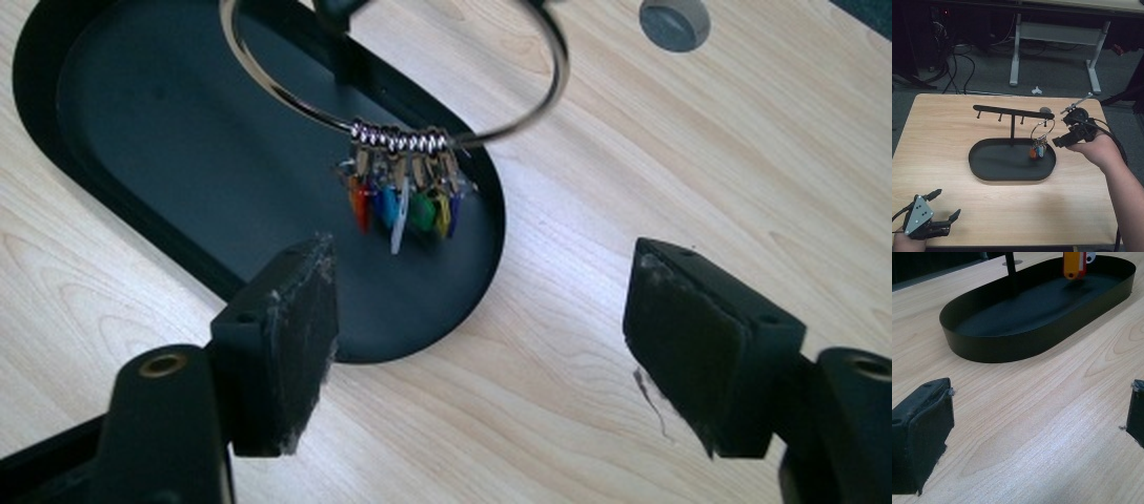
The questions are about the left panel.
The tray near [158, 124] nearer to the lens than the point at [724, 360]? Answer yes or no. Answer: no
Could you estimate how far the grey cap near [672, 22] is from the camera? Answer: 31.0 centimeters
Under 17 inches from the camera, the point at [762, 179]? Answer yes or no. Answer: yes
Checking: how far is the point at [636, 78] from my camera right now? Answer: 30.1 centimeters
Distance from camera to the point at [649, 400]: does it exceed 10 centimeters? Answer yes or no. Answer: yes
